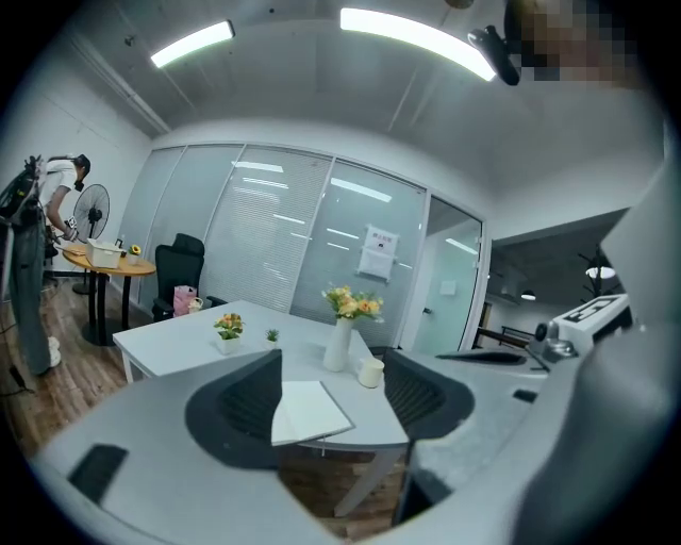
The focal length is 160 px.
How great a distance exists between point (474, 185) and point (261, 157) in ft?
8.787

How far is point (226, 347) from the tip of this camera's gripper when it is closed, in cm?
57.4

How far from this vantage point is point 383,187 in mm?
1519

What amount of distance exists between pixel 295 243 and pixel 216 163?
1428mm

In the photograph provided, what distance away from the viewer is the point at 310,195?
57.27 inches

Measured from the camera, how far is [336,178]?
58.39 inches

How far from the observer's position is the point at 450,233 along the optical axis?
208.2 cm

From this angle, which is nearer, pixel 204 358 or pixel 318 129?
pixel 204 358

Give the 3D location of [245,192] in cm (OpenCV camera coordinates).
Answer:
(-95.0, -81.9, 140.3)

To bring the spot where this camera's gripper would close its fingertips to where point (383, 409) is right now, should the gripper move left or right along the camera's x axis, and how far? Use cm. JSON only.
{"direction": "right", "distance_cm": 13.6}

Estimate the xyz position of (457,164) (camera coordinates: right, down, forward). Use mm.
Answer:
(1580, -1441, 1611)

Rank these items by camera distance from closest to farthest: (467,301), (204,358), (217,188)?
(204,358), (217,188), (467,301)

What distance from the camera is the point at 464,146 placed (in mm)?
1633

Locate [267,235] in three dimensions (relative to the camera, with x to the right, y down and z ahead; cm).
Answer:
(-66.3, -34.2, 141.2)

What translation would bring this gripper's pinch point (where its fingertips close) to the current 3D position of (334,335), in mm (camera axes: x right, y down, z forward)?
(-23, 199, 500)

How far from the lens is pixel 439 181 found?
1.575 meters

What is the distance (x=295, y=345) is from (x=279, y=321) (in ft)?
1.019

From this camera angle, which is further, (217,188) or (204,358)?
(217,188)

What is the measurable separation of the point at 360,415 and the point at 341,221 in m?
1.419

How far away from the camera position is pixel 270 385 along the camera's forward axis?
0.079m

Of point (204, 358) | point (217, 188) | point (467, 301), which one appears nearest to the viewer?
point (204, 358)

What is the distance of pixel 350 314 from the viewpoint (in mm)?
568

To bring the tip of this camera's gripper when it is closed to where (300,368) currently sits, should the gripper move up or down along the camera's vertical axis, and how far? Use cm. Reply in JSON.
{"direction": "down", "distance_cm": 31.5}

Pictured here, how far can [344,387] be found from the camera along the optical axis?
0.493m

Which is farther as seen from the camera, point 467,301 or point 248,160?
point 467,301

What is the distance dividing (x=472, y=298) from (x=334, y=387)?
1936mm

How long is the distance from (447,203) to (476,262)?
2.645 feet
